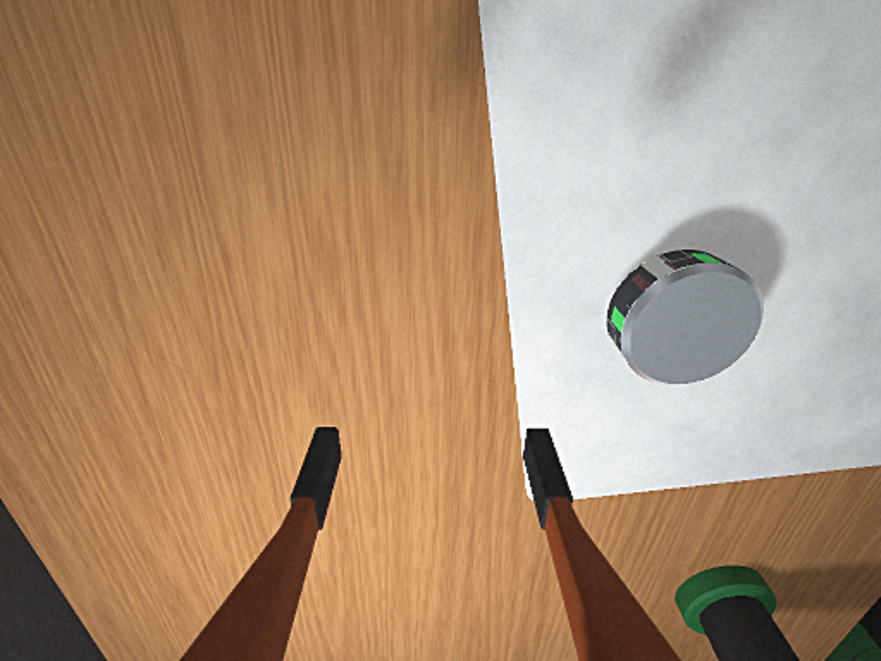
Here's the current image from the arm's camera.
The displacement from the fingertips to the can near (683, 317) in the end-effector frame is 0.15m to the right, 0.01m up and 0.10m forward.
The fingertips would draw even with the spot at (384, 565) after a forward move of 0.14m.
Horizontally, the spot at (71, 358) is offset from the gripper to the left.
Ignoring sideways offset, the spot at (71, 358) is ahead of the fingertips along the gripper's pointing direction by 0.14m.
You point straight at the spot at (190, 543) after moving 0.24m to the left and 0.25m down.
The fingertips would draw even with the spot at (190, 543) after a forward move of 0.14m.
